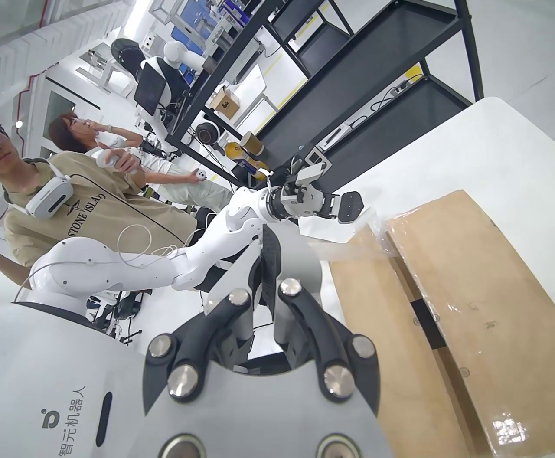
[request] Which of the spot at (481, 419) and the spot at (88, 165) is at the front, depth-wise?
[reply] The spot at (481, 419)
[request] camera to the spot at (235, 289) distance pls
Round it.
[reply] 8 centimeters
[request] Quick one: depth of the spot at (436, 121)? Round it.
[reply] 73 centimeters
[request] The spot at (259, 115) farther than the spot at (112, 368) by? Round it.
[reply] 135 centimeters
